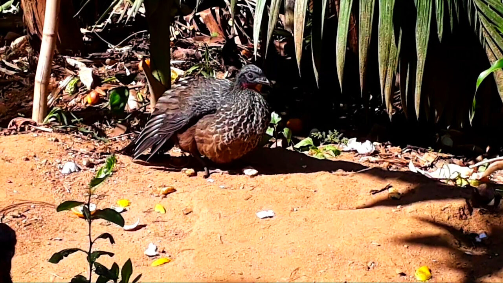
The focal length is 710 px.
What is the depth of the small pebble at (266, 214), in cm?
352.7
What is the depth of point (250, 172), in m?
4.340
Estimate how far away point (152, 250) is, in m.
3.100
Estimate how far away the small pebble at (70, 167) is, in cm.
416.4
